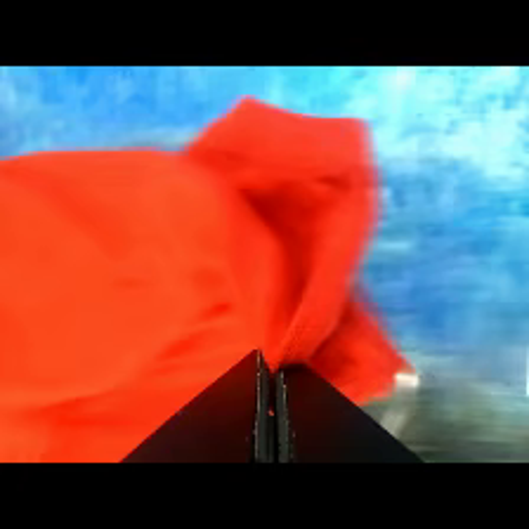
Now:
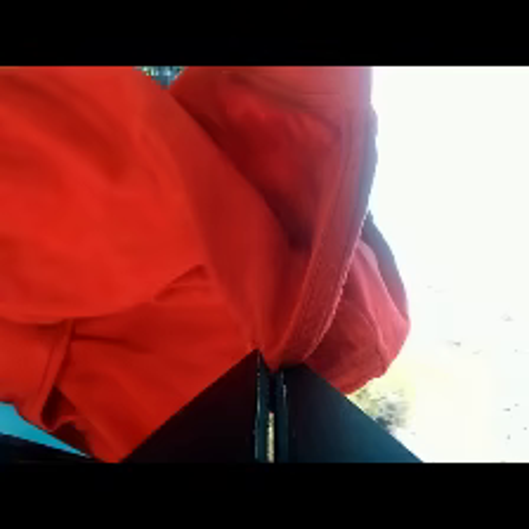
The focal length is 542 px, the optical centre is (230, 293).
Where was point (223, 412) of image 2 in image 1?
on the gripper
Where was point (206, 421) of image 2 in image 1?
on the gripper
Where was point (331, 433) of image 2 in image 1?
on the gripper
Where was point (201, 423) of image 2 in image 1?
on the gripper
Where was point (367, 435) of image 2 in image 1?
on the gripper
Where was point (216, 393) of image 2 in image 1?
on the gripper
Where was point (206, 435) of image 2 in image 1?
on the gripper
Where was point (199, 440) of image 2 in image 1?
on the gripper
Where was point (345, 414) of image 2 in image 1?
on the gripper
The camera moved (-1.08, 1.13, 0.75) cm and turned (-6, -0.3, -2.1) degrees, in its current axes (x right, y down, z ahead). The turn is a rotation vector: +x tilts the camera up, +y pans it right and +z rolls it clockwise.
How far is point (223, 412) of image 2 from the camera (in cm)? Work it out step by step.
In image 1: it moves with the camera, so can't triangulate
Depth ≈ 12.3 cm
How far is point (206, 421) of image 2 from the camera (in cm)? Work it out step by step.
In image 1: it moves with the camera, so can't triangulate
Depth ≈ 11.8 cm
